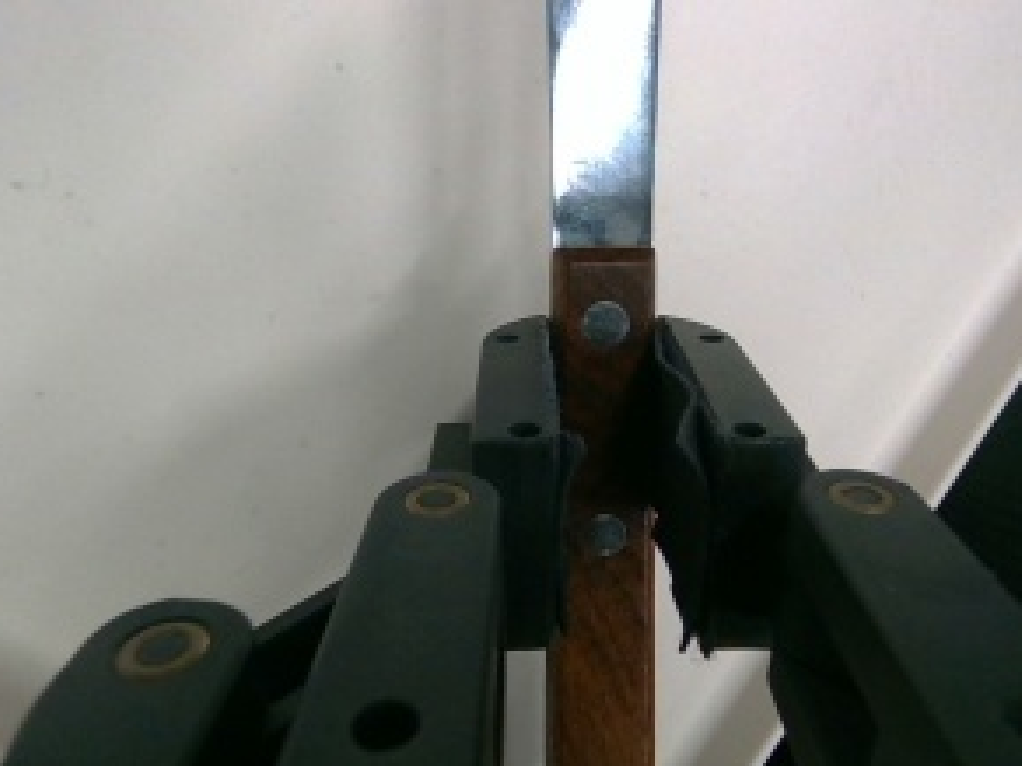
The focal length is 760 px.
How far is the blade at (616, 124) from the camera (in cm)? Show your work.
Actual size ≈ 1.2 cm
Edge pixels: (554, 124), (652, 124)
Apparent size = 652 - 554 = 98 px
Depth = focal length · actual size / apparent size = 760 · 1.2 / 98 = 9.3 cm
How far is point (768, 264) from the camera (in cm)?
14.2
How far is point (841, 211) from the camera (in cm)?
14.8
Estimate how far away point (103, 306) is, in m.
0.097
